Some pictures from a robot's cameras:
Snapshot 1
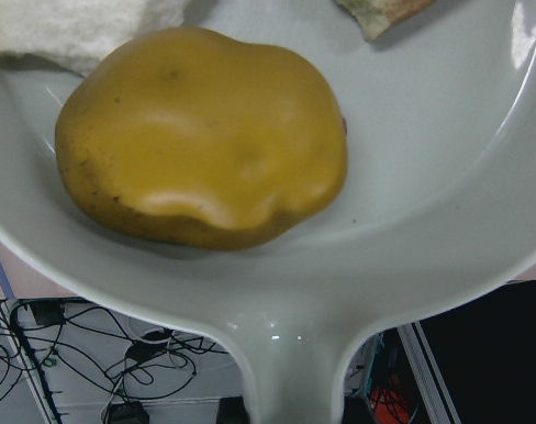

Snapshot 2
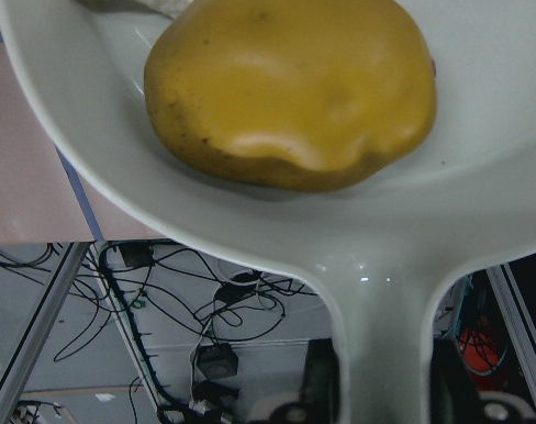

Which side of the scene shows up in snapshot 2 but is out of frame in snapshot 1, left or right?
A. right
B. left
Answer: B. left
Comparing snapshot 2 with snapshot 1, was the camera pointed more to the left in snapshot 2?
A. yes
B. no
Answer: A. yes
